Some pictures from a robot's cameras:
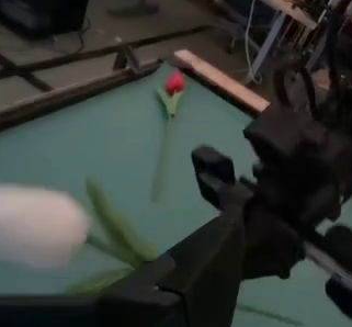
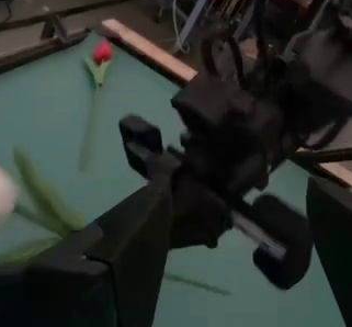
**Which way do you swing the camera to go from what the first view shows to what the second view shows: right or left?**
right

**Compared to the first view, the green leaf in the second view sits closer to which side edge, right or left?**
left

